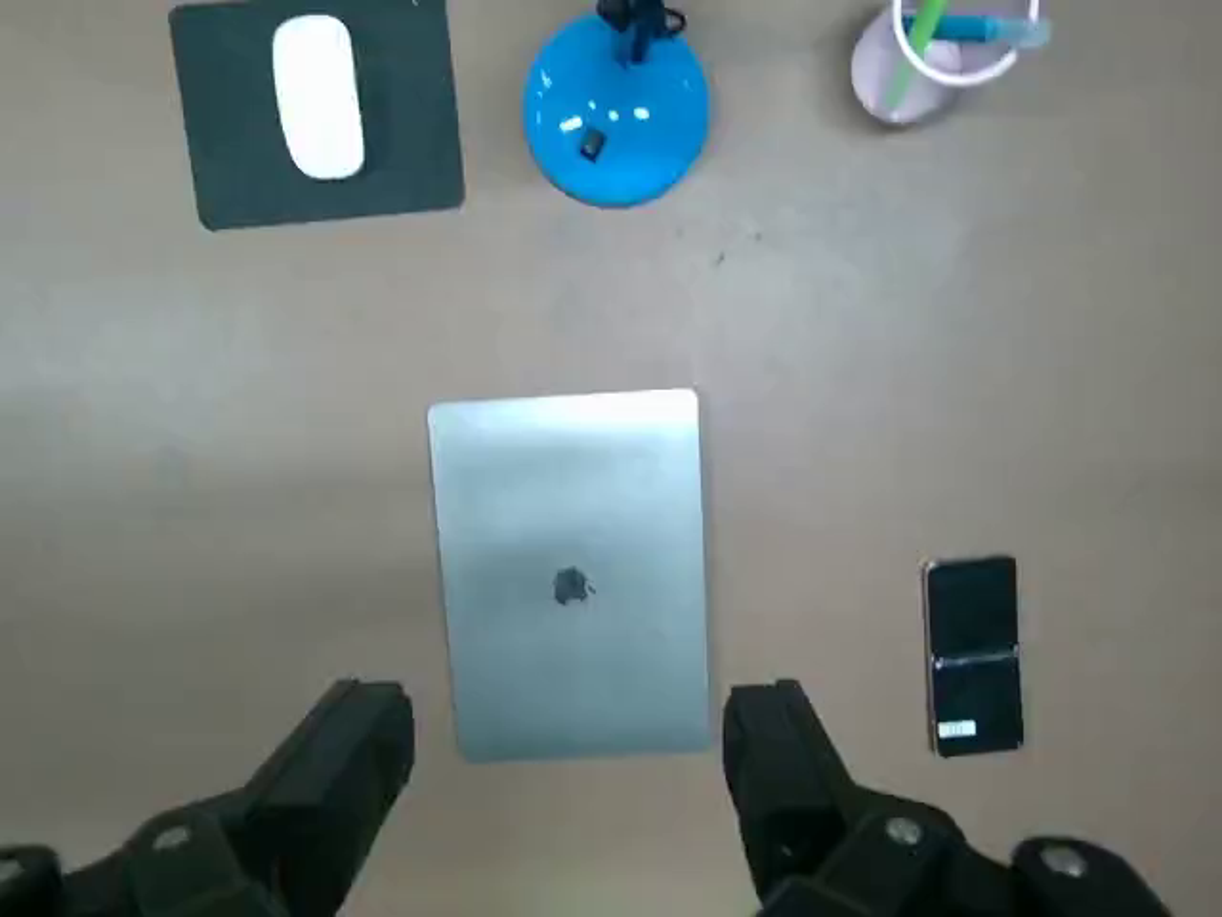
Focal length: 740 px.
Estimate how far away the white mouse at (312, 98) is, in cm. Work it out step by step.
Actual size ≈ 5.8 cm
Endpoints: (277, 103), (357, 92)
Apparent size = √((357 - 277)² + (103 - 92)²) = 81 px
Depth = focal length · actual size / apparent size = 740 · 5.8 / 81 = 53.0 cm
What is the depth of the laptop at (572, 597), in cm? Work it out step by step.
Actual size ≈ 30.2 cm
Endpoints: (562, 397), (580, 756)
Apparent size = √((580 - 562)² + (756 - 397)²) = 359 px
Depth = focal length · actual size / apparent size = 740 · 30.2 / 359 = 62.3 cm
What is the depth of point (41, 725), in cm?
62.5
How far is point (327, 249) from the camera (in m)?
0.57
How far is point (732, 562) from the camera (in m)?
0.60
